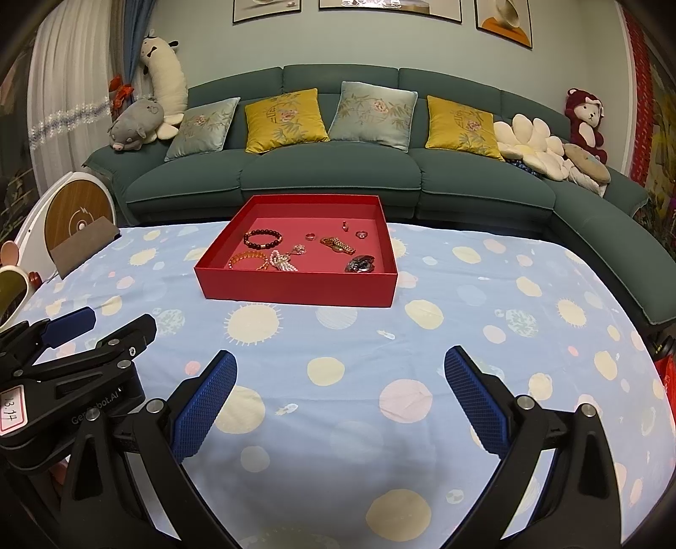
Input: Give the pixel coordinates of the green sofa.
Output: (338, 168)
Input: Find the blue planet-print cloth. Give the pixel, then the depth in centimetres.
Output: (485, 320), 28 cm
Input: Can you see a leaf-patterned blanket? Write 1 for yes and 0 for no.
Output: 0
Input: Where in the image can you see a red tray?
Output: (295, 289)
Input: For this image, determine the depth of point (395, 331). [centimetres] A rough figure will do.
Output: 27
